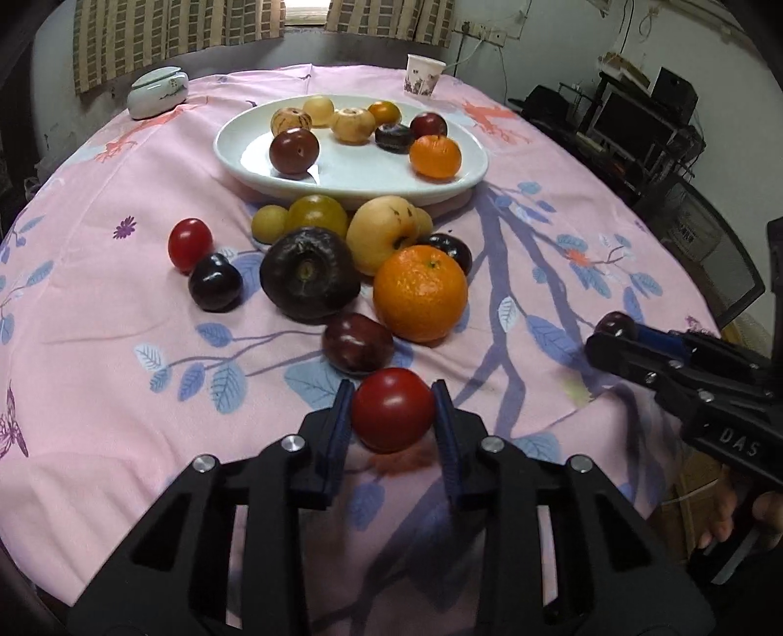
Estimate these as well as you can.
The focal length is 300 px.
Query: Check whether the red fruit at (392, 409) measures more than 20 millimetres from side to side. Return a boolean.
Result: true
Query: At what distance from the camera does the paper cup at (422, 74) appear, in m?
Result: ~0.413 metres
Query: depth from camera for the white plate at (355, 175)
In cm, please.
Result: ~23.3 centimetres
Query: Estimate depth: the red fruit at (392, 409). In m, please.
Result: ~0.102 metres
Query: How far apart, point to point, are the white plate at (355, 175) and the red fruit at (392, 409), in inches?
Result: ~7.9 inches
